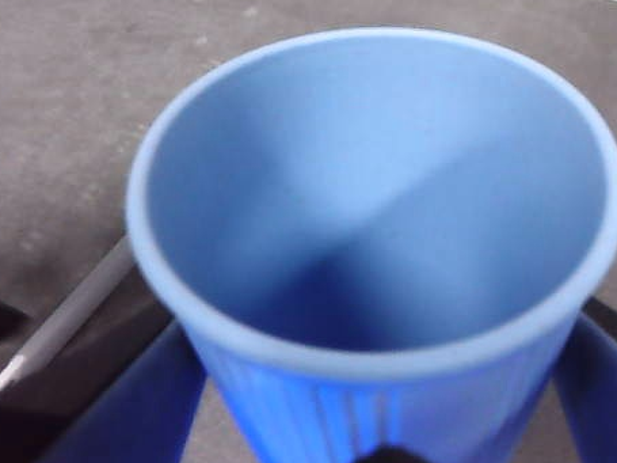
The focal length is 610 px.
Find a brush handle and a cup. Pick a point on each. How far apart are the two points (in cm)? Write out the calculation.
Brush handle: pixel (65, 317), depth: about 38.3 cm
Cup: pixel (377, 242), depth: about 14.6 cm
Difference across the image: about 20.9 cm
Depth difference = 38.3 - 14.6 = 23.7 cm
Distance = sqrt(difference across the image^2 + depth difference^2) = sqrt(20.9^2 + 23.7^2) = 31.6 cm
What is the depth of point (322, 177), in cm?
13.3
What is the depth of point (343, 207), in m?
0.140
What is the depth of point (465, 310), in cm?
14.4
